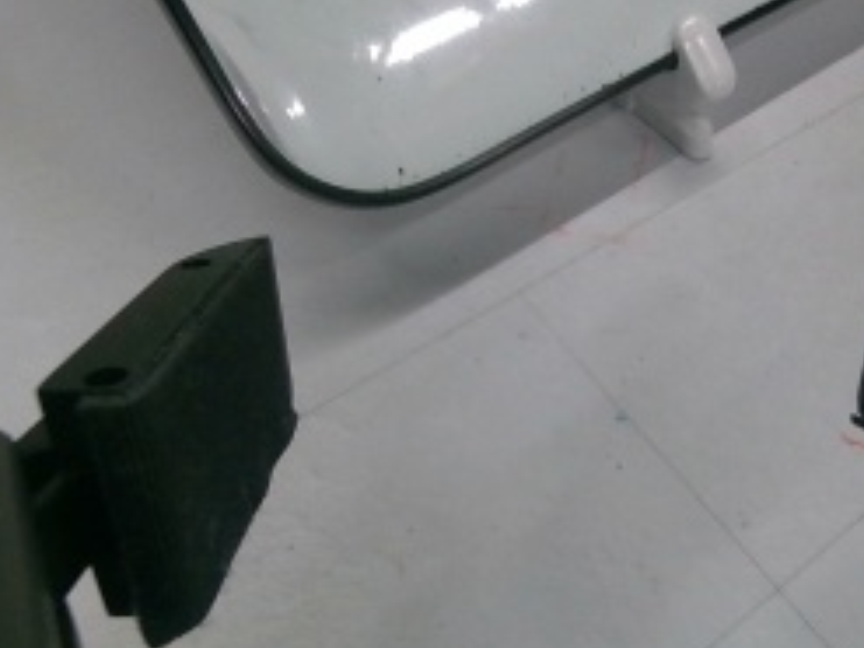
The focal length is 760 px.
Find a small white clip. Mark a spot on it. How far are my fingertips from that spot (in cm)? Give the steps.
Where the fingertips would meet: at (565, 324), depth: about 10.8 cm
Small white clip: at (673, 103), depth: about 21.1 cm
Forward = object depth - fingertip depth = 21.1 - 10.8 = 10.3 cm
Right of the fingertips: about 3.5 cm
Down from the fingertips: about -6.6 cm
Straight-line distance = sqrt(forward^2 + right^2 + down^2) = sqrt(10.3^2 + 3.5^2 + (-6.6)^2) = 12.7 cm
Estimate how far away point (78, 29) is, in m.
0.242
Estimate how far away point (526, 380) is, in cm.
18.2
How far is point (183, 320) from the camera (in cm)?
8.1
